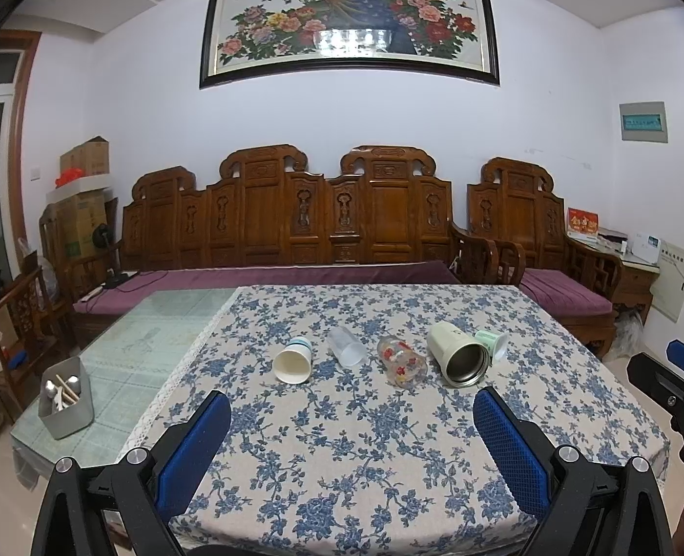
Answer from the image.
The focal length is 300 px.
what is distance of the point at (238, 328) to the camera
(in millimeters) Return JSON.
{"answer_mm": 726}
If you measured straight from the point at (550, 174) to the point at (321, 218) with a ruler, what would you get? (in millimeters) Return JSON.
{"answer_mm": 1491}
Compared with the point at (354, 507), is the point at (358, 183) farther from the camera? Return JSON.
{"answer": true}
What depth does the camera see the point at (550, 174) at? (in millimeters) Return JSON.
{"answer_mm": 1505}
